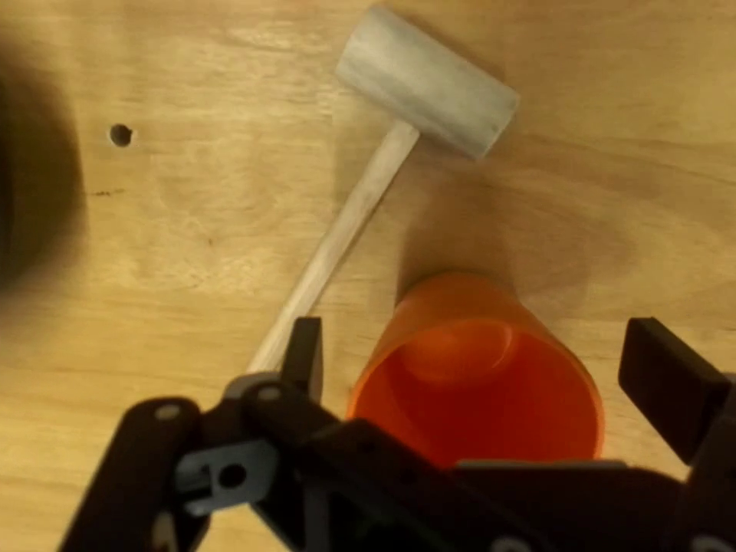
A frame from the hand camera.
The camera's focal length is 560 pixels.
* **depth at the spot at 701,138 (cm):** 22
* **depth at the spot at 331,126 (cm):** 23
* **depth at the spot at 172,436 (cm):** 10
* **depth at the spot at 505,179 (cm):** 23
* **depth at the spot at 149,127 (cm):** 24
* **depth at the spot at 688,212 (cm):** 23
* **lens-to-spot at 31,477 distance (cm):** 30
